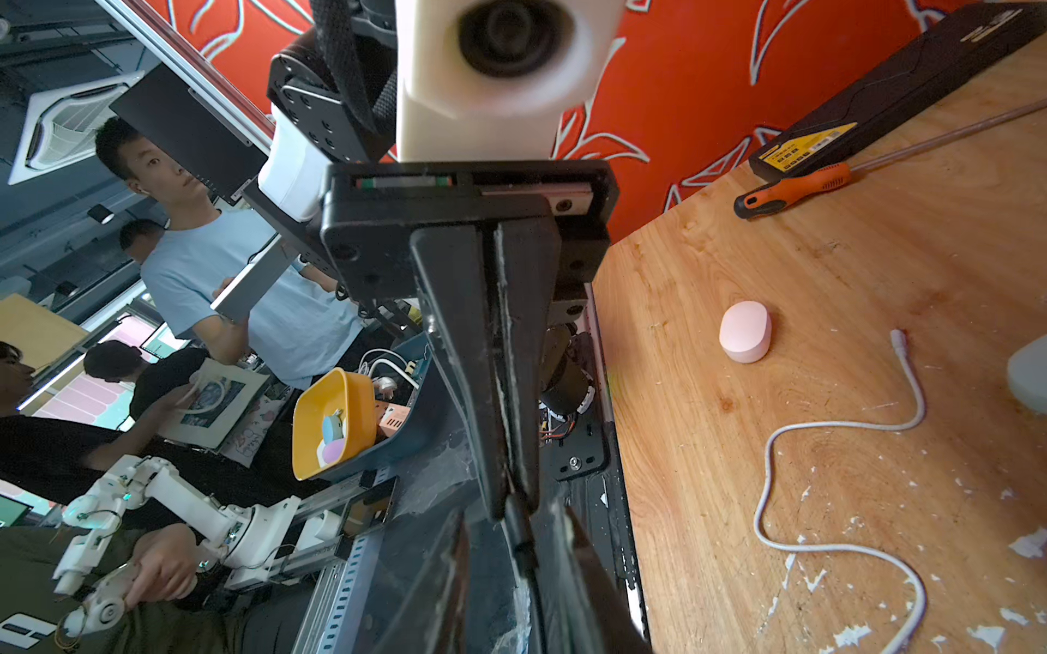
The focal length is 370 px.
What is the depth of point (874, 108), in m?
0.411
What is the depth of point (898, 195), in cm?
36.3
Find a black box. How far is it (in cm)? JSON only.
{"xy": [917, 68], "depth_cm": 40.6}
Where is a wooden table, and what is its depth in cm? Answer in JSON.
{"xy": [850, 271], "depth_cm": 35.1}
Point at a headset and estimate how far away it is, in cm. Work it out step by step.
Position in the image: (745, 332)
Opposite edges: (745, 301), (745, 363)
Size in pixels = 363 - 301 = 62 px
True size ~ 6.1 cm
Distance = focal length * true size / size in pixels = 370 * 6.1 / 62 = 36.4 cm
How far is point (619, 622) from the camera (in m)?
0.062
